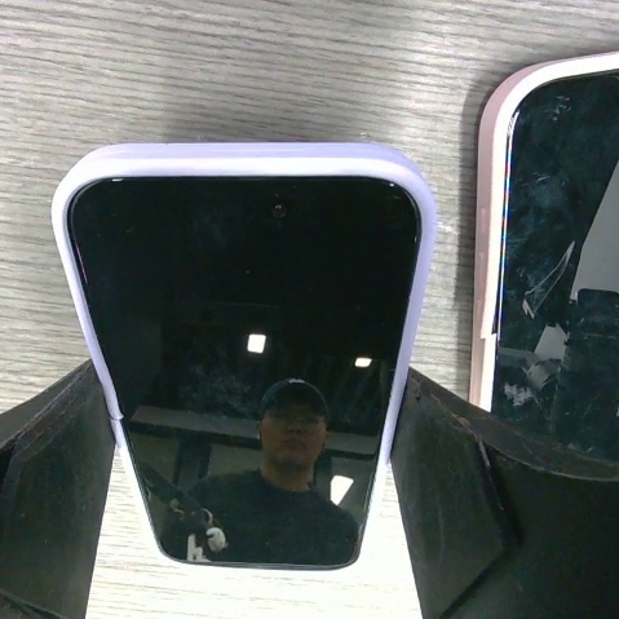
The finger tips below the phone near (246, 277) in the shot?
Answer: Yes.
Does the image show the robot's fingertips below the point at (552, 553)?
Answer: No.
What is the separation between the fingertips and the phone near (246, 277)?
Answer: 1.9 inches.
